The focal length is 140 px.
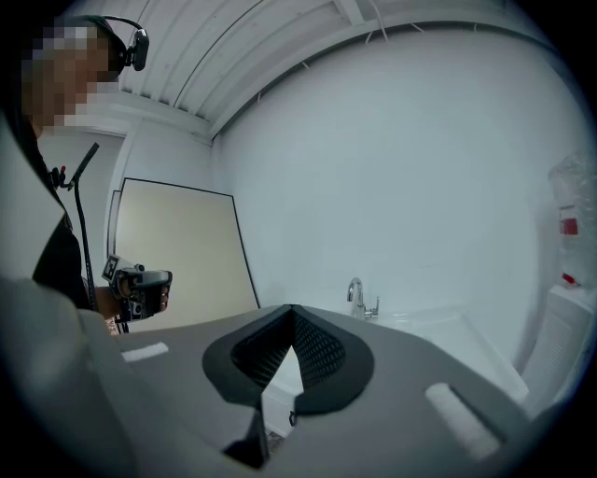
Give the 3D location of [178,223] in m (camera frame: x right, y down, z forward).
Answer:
(-0.811, -0.090, 0.805)

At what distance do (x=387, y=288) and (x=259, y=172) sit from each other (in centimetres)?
118.6

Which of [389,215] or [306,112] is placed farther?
[306,112]

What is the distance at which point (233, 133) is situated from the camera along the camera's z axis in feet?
4.446

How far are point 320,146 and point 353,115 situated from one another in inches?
11.33

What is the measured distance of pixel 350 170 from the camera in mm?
699

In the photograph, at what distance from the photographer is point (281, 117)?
97.5 centimetres

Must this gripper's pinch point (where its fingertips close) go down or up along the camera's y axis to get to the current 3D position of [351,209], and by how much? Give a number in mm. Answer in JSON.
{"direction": "up", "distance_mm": 195}

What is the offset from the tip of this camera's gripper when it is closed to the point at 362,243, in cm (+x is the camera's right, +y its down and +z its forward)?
(34.2, -2.0, 56.4)

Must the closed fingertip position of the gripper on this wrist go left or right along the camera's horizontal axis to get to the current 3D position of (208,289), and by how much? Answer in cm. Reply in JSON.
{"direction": "left", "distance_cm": 58.0}

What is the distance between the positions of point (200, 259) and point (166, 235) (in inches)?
10.74

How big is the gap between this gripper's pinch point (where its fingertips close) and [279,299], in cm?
95.2

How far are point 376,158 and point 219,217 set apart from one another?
1192 millimetres

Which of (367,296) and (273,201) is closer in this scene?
(367,296)

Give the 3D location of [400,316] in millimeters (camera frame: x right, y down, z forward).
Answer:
(518, 394, 547)

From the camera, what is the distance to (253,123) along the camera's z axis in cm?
117.3

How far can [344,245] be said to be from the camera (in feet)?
2.365

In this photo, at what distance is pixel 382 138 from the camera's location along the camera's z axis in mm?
591

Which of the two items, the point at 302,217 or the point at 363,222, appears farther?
the point at 302,217

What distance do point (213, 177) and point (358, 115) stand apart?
1.598 m

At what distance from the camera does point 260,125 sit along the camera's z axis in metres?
1.108

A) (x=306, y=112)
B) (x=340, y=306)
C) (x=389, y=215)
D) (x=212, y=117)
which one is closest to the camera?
(x=389, y=215)

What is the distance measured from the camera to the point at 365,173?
25.84 inches

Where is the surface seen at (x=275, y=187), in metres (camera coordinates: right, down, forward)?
(-0.148, -0.361, 0.987)

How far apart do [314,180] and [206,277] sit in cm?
95.4

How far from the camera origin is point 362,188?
668mm

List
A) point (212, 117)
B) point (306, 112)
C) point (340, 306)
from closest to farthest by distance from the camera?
point (340, 306)
point (306, 112)
point (212, 117)
